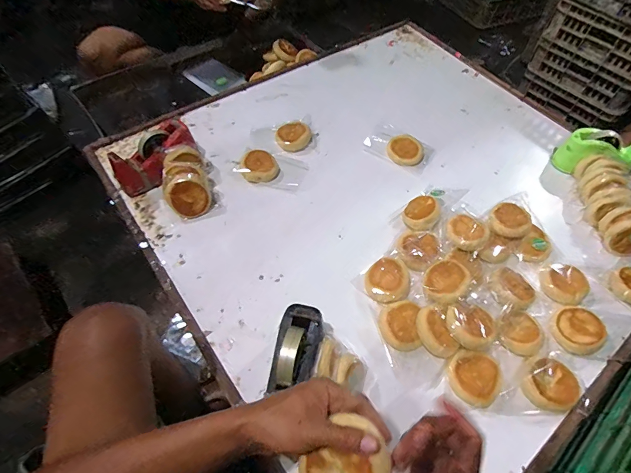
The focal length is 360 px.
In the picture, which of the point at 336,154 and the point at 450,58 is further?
the point at 450,58

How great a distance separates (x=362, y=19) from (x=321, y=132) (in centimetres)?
87.0

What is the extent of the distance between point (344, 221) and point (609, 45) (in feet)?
3.968

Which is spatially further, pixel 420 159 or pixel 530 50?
pixel 530 50

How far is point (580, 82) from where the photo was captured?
128.5 centimetres

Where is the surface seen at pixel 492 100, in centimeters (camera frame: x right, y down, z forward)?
(58.1, -44.4, 111.4)

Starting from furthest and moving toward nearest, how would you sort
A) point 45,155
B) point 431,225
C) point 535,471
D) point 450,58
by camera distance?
point 450,58 → point 45,155 → point 431,225 → point 535,471

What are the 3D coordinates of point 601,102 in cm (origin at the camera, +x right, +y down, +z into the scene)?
(107.7, -50.5, 124.7)

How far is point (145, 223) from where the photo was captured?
0.885 m

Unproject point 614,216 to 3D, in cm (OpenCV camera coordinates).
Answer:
(69.2, -4.6, 76.5)

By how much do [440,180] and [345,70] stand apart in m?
0.528

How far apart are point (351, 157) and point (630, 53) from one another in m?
1.080

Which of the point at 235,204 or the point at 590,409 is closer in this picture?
the point at 590,409

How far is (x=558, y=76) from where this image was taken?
1335 mm

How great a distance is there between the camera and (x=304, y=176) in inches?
36.83

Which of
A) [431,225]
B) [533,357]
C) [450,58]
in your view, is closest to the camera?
[533,357]

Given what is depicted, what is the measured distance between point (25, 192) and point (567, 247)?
1.434 metres

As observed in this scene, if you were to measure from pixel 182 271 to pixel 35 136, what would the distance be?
63.9 centimetres

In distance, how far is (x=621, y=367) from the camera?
62.4cm

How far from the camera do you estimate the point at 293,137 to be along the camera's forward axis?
1003 mm

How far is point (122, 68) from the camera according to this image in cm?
135.3

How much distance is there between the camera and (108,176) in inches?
38.55

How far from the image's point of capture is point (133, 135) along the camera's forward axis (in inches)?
41.33
